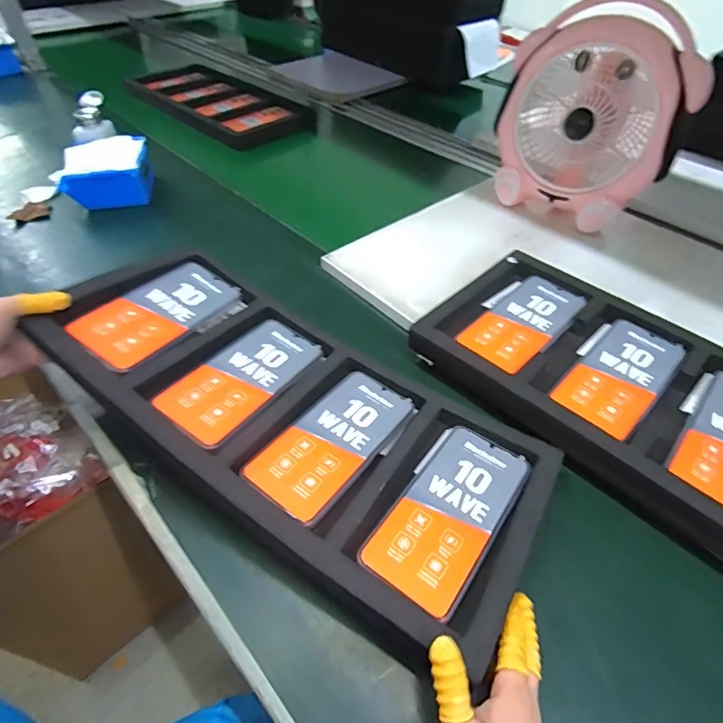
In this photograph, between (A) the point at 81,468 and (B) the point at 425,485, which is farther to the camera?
(A) the point at 81,468

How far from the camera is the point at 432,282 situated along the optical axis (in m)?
0.607

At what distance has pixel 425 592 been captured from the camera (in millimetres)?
330

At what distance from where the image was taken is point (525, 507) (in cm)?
38.5

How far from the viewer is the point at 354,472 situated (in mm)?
401

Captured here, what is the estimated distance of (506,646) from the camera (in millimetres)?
304

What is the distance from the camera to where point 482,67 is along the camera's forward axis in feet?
3.909

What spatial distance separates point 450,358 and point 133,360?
1.038 feet

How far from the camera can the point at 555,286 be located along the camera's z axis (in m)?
0.573

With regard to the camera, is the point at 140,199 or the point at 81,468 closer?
the point at 140,199

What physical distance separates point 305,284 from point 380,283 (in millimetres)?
109

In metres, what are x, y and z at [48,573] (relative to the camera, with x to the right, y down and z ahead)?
(-0.471, 0.319, 0.687)

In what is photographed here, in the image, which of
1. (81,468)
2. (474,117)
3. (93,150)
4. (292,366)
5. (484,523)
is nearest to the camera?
(484,523)

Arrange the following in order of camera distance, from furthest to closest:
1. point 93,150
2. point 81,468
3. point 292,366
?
point 81,468
point 93,150
point 292,366

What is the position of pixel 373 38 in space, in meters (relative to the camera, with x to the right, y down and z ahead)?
(0.038, -1.041, 1.474)

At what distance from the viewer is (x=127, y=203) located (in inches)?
30.40

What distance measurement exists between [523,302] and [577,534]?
0.881 ft

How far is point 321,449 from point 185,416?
12.6cm

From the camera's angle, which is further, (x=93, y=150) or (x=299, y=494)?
(x=93, y=150)

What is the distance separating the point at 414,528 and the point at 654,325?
37.7 centimetres

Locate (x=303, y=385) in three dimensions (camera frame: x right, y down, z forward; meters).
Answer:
(-0.059, 0.024, 0.464)

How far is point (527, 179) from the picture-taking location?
2.350ft

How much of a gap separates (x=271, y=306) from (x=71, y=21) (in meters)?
1.774
